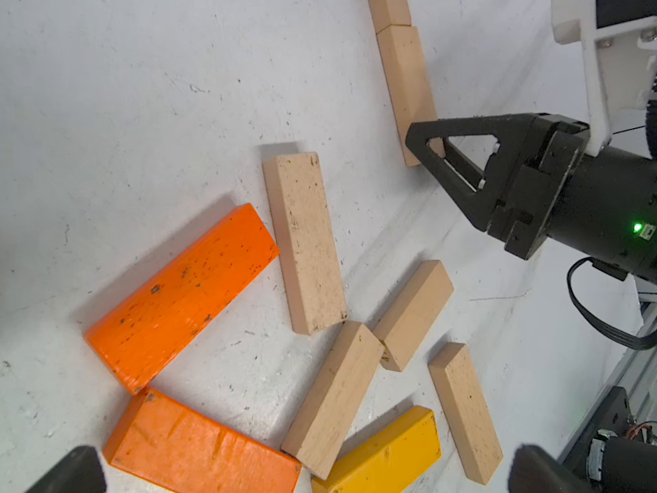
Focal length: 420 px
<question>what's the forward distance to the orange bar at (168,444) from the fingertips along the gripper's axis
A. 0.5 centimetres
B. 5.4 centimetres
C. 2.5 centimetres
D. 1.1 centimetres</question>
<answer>B.</answer>
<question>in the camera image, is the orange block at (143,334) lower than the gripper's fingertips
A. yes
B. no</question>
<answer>B.</answer>
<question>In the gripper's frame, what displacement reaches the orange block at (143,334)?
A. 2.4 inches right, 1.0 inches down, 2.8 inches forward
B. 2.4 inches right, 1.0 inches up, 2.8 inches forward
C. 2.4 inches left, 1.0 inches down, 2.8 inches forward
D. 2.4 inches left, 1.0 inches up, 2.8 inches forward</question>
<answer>C.</answer>
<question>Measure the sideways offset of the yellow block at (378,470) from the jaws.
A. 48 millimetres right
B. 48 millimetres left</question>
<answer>A.</answer>
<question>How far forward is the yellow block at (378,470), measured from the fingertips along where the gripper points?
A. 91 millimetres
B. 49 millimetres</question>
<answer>A.</answer>
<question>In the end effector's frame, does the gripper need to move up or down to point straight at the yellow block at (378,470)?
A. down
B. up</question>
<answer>A.</answer>
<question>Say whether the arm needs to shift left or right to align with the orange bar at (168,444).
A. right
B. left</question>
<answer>B.</answer>
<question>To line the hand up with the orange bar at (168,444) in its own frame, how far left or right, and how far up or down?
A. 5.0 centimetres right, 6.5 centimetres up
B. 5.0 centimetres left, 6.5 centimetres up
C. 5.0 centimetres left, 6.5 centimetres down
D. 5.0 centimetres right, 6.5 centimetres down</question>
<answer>C.</answer>
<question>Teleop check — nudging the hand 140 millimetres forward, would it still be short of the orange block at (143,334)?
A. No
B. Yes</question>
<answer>A.</answer>
